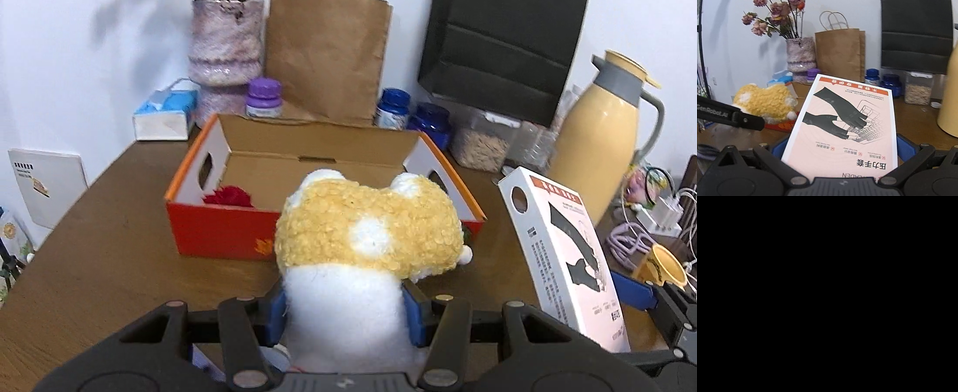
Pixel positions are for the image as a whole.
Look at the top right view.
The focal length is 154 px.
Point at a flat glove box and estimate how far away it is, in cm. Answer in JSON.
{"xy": [844, 126], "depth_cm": 12.9}
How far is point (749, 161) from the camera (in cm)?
7.4
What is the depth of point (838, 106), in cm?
14.4
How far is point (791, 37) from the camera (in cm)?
58.7
